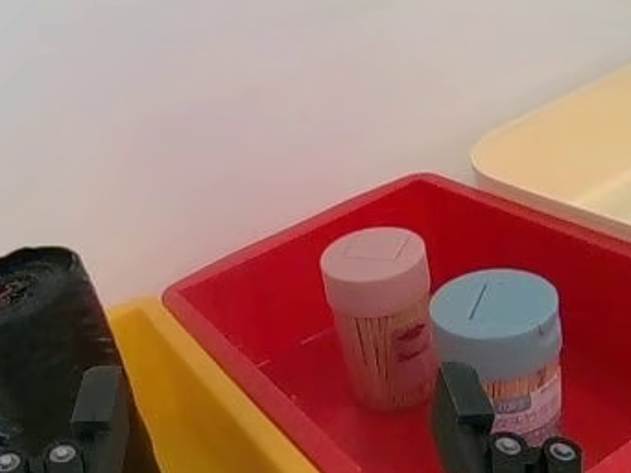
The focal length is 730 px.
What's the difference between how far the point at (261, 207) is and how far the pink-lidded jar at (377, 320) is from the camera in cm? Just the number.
16.2
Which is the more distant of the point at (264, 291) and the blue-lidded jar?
point at (264, 291)
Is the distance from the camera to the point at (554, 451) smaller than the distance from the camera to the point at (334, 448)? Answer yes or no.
yes
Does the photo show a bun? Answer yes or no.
no
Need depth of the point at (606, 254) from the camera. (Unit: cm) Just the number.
33.6
